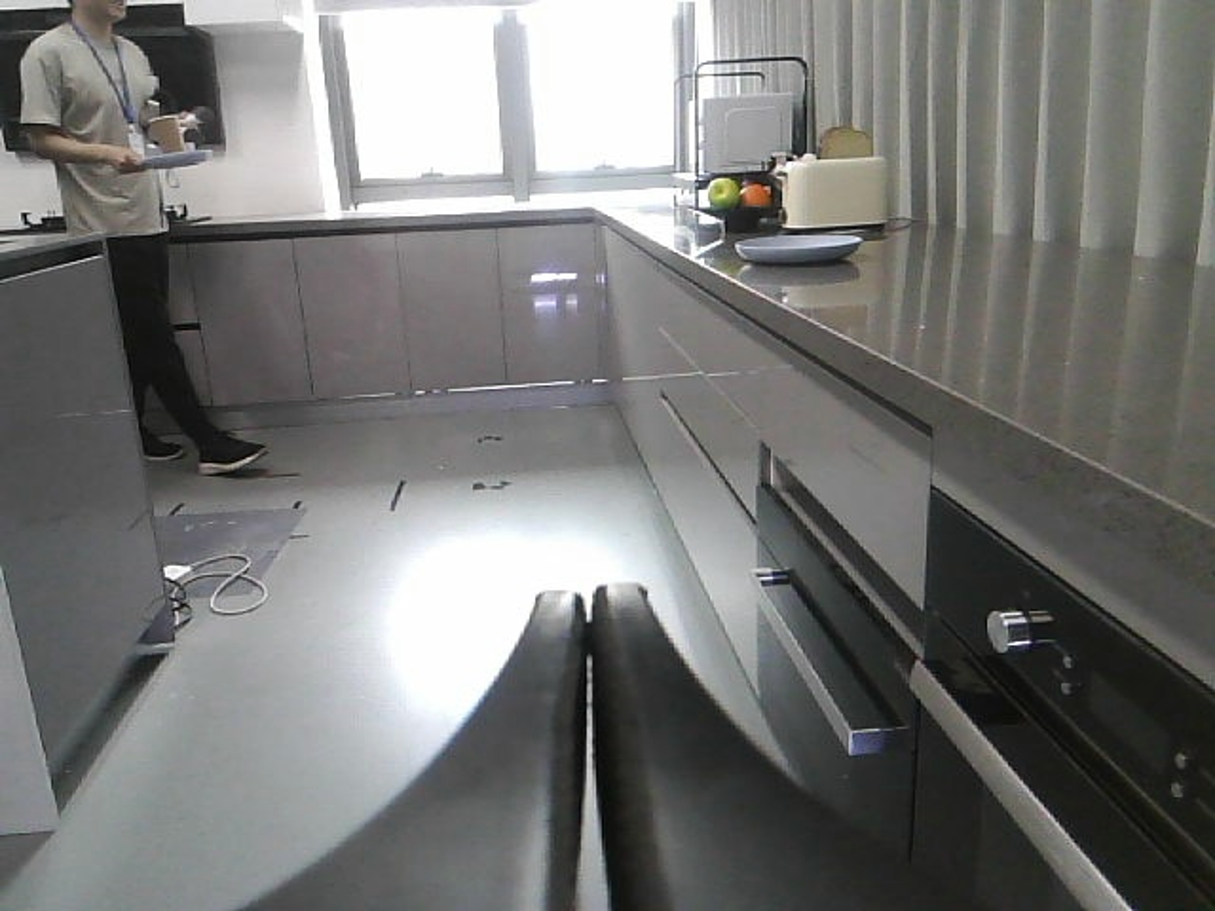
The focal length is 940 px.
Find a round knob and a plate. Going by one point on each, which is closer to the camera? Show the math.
Round knob: at (1014, 631), depth ≈ 68.3 cm
Plate: at (786, 247), depth ≈ 160.6 cm
Compare the depths: 68.3 < 160.6
Answer: round knob
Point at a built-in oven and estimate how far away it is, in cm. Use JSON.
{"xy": [1065, 758], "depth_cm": 65.6}
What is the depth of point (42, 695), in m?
1.567
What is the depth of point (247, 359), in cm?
386.9
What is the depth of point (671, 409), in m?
2.341
